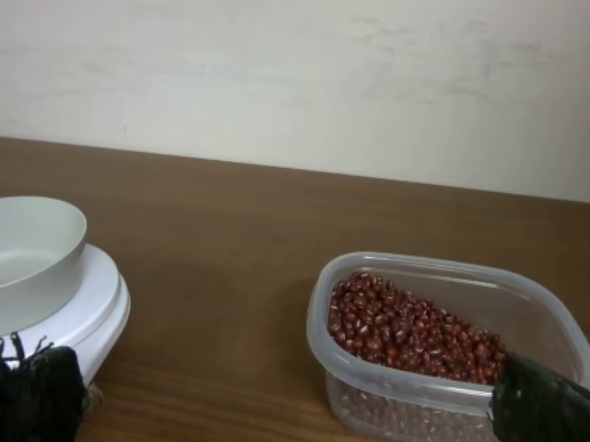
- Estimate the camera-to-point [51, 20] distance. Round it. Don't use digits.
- twenty-three inches
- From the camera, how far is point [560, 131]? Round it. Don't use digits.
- twenty-two inches
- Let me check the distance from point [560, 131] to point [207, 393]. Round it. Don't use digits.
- twenty-one inches
